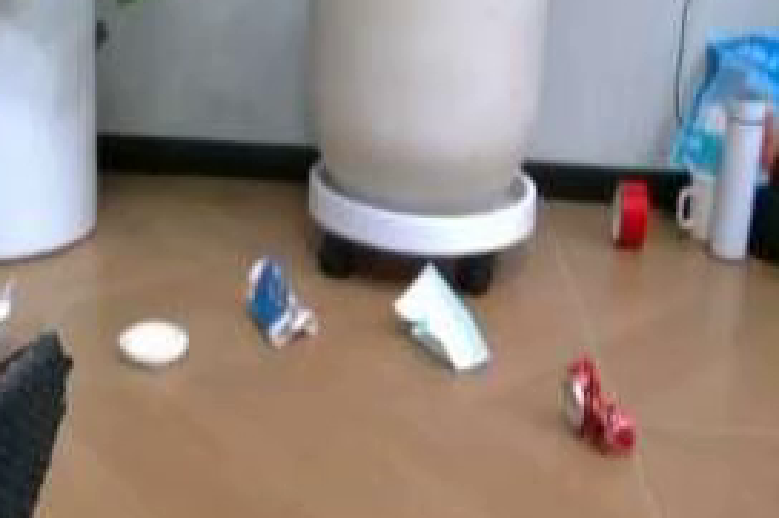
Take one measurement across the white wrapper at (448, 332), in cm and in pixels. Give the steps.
True size ≈ 15.0 cm
Edges: (410, 287), (478, 368)
Size in the image = √((478 - 410)² + (368 - 287)²) = 106 px
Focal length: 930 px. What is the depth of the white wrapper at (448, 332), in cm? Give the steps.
Distance = focal length × true size / size in the image = 930 × 15.0 / 106 = 131.6 cm
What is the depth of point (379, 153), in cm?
144.7
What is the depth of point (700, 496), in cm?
106.1
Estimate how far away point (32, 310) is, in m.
1.389
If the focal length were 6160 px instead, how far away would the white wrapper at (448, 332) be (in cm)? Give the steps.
Distance = focal length × true size / size in the image = 6160 × 15.0 / 106 = 871.7 cm
